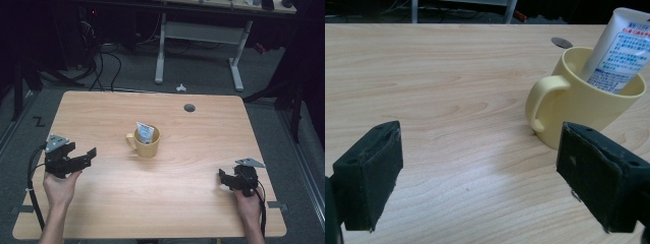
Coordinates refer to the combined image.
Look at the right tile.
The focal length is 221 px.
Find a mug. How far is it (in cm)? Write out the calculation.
Location: (577, 104)
Edge pixels: (555, 67), (606, 125)
Apparent size = √((606 − 555)² + (125 − 67)²) = 77 px
Real size ≈ 8.3 cm
Distance from the camera = focal length × real size ÷ apparent size = 221 × 8.3 ÷ 77 = 23.8 cm
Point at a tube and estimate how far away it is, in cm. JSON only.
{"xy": [623, 48], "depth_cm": 19.2}
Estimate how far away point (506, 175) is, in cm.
24.2
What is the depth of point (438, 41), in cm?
40.4
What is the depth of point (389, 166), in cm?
8.2
